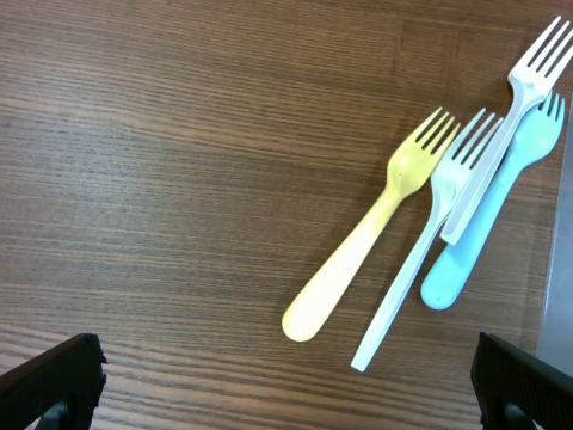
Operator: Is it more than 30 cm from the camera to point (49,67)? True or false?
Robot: False
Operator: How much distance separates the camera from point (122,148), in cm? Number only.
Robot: 22.8
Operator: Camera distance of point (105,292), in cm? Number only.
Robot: 22.2
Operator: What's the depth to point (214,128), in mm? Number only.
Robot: 231
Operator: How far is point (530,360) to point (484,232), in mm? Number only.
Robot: 172
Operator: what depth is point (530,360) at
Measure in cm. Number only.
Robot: 7.6
